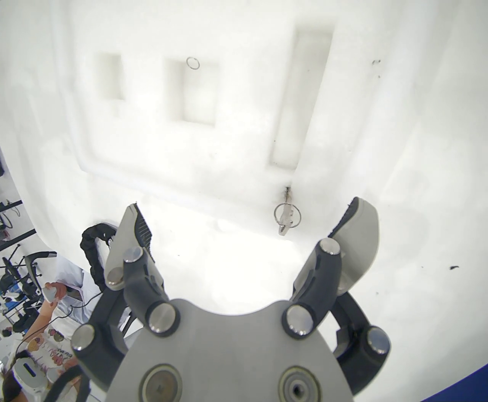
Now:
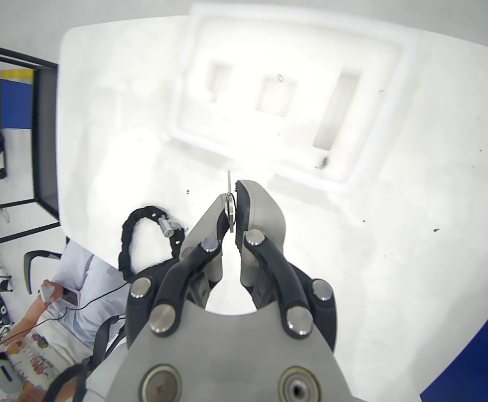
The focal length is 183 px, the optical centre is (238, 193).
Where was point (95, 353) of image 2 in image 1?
hidden
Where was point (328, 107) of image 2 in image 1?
[285, 95]
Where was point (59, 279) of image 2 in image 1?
[60, 278]
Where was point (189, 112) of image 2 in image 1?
[88, 117]
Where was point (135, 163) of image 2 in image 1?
[71, 176]
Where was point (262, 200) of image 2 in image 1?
moved
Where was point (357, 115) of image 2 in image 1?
[339, 109]
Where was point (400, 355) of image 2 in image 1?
[390, 383]
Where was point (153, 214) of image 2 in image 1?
[104, 234]
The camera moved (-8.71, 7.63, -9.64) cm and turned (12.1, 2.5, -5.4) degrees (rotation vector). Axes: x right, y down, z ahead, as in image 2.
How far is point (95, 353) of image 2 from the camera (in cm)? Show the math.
Match in image 1: hidden, so can't triangulate
Estimated depth ≈ 61.8 cm
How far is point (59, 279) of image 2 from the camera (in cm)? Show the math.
Match in image 1: (60, 278)
Lens distortion: too large to triangulate
Estimated depth ≈ 71.3 cm
